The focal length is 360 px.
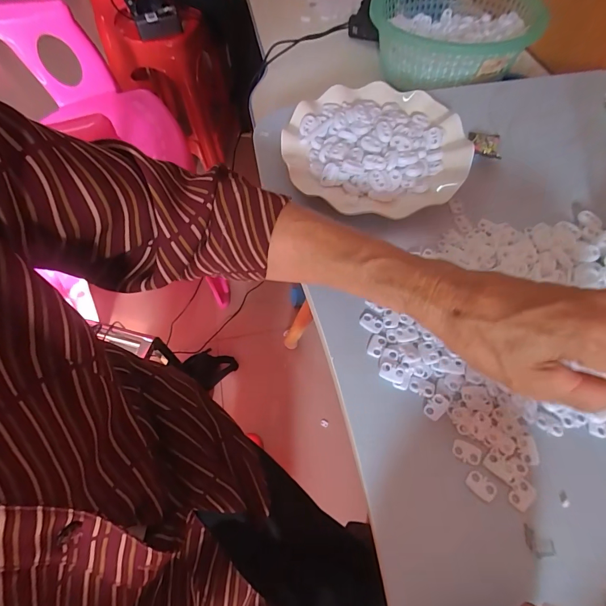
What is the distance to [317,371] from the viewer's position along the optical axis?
1012mm

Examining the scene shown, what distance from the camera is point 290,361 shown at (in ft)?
3.419

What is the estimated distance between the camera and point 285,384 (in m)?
1.022

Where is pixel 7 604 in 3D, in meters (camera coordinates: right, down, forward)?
(-0.154, 0.157, 0.188)

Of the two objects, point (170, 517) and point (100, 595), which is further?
point (170, 517)

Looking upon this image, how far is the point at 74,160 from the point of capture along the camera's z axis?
207mm

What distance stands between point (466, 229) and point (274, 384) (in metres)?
0.794

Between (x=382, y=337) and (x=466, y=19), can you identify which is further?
(x=466, y=19)

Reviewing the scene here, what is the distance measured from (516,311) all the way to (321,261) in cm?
12.0

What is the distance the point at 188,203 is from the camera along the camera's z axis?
263 mm

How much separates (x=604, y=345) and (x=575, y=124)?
1.176 ft

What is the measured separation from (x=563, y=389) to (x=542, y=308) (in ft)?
0.153

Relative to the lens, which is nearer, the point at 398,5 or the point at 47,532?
the point at 47,532

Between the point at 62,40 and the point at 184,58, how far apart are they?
0.389 m

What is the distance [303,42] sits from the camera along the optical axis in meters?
0.639

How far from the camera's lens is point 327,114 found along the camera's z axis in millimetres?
379

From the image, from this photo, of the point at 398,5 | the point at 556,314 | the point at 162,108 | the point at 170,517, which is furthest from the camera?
the point at 162,108

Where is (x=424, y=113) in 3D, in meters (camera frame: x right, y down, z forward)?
(0.127, -0.198, 0.377)

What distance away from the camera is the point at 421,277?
219 mm

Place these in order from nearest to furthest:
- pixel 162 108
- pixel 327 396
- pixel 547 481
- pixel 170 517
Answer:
pixel 547 481
pixel 170 517
pixel 327 396
pixel 162 108

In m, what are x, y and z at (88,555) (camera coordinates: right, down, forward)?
(-0.141, 0.166, 0.237)

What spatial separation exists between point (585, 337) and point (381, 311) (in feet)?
0.455

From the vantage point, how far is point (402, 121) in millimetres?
362
